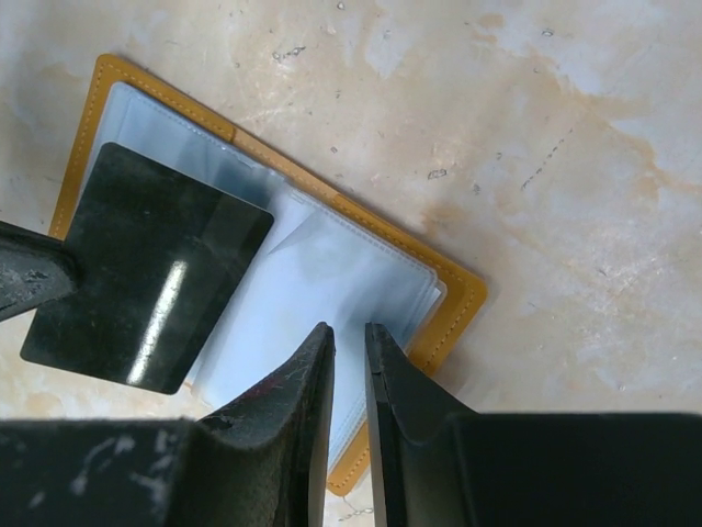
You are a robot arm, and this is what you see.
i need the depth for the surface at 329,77 It's about 153 mm away.
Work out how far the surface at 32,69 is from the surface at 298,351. About 165 mm apart.
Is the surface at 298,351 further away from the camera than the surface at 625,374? No
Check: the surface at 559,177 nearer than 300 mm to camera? Yes
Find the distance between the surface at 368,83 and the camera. Looks like 149 mm.
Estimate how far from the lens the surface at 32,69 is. Close to 188 mm.
